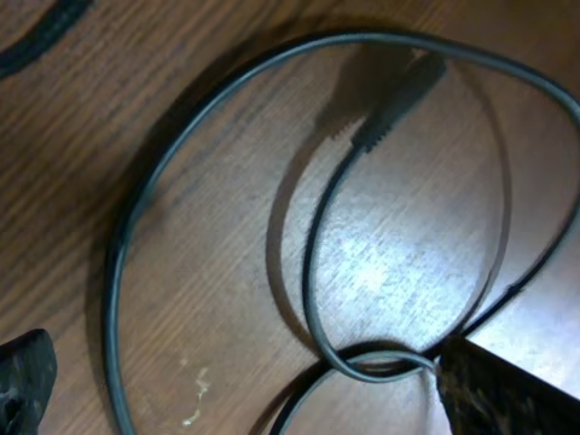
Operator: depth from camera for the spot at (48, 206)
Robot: 11.1 centimeters.
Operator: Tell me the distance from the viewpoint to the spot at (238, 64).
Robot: 12.9 centimeters.
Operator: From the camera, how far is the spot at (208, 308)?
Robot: 14.5 centimeters.
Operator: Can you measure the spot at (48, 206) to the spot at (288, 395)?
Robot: 12.5 centimeters.
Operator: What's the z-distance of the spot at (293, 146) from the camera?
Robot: 14.6 centimeters.
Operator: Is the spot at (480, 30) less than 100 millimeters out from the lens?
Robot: Nope.
